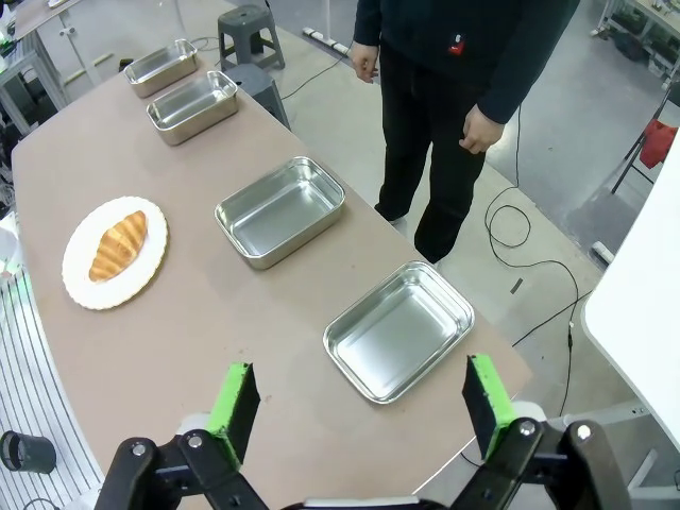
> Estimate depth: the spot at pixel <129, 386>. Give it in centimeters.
The camera is 49.7 centimeters from the spot at pixel <129, 386>.
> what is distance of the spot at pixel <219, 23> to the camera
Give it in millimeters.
1913 millimeters from the camera.
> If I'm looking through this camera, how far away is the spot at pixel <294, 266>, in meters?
Depth: 0.588 meters.
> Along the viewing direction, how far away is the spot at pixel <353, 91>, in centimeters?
Looks like 215.8 centimeters.
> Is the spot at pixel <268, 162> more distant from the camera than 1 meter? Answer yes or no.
No
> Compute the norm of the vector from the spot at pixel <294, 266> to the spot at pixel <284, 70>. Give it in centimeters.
Around 213.0 centimeters.
